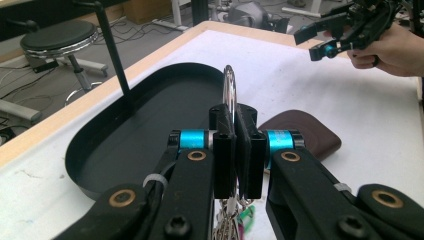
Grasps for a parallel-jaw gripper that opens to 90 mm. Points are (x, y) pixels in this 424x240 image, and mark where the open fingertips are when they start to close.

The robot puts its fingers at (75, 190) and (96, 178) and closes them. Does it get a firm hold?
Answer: No

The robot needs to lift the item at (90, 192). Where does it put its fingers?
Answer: [[86, 207], [101, 189]]

